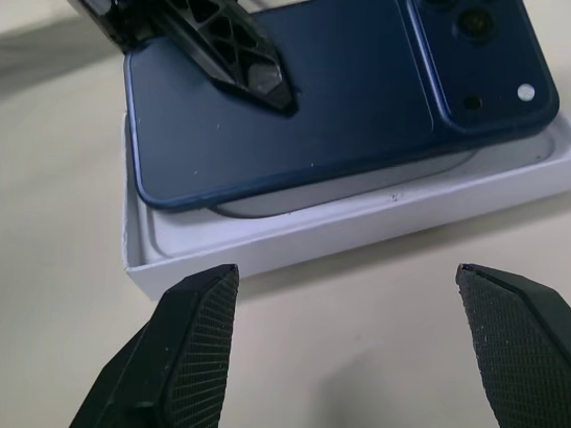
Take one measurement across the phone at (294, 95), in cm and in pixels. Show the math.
Actual size ≈ 15.4 cm
Endpoints: (131, 132), (536, 42)
Size in pixels = √((536 − 131)² + (132 − 42)²) = 415 px
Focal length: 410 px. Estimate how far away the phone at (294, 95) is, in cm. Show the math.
Distance from the camera = focal length × actual size ÷ size in pixels = 410 × 15.4 ÷ 415 = 15.2 cm
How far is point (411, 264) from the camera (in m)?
0.16
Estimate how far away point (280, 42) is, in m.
0.16
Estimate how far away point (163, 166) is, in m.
0.15
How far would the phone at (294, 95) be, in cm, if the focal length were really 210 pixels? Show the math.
Distance from the camera = focal length × actual size ÷ size in pixels = 210 × 15.4 ÷ 415 = 7.8 cm
